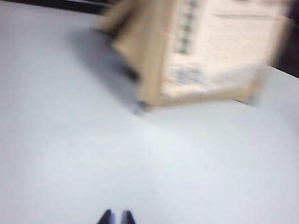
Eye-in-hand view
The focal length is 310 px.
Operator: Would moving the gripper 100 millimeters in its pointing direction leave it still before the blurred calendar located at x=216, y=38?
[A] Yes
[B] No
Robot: [A]
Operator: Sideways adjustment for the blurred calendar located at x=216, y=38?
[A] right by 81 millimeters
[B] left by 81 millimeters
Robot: [A]
